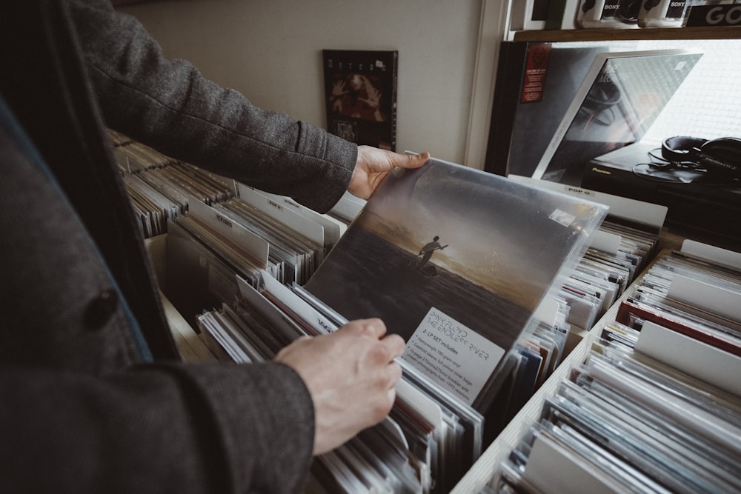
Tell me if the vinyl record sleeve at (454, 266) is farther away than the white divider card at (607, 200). No.
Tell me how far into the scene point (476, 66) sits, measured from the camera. 875 millimetres.
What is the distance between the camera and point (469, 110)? 924 millimetres.
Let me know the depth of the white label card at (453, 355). 573 millimetres.
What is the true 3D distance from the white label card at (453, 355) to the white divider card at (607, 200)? 401 millimetres.
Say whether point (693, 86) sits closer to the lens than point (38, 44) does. No.
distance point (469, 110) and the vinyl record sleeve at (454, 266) 426 millimetres.
